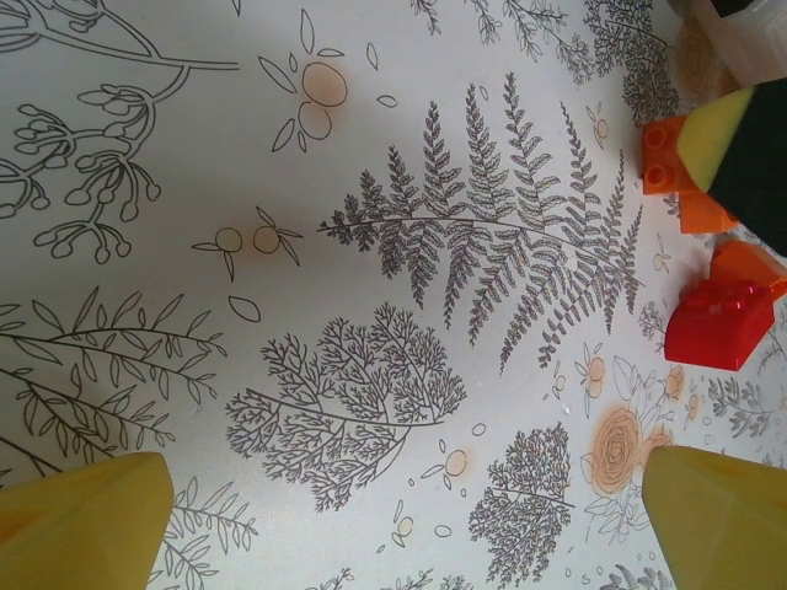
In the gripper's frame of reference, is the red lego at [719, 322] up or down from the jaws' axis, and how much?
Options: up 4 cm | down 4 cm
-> down 4 cm
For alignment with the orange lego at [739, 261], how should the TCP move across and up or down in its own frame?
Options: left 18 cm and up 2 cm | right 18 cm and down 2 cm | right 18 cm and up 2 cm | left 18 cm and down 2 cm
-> right 18 cm and down 2 cm
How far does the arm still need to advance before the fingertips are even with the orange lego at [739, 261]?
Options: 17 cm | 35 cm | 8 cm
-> 17 cm
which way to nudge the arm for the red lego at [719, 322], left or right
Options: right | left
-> right
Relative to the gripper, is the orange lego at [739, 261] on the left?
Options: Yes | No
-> No
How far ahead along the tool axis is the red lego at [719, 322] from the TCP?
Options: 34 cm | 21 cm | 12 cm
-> 12 cm
